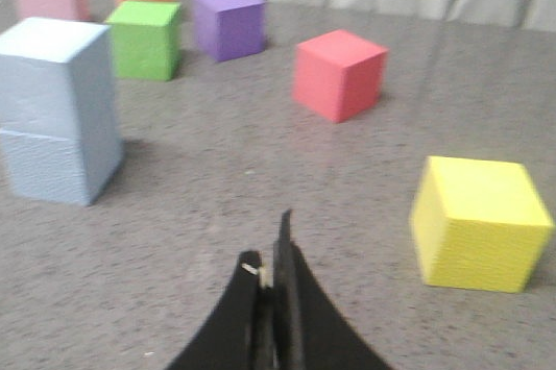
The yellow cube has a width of 9.7 cm.
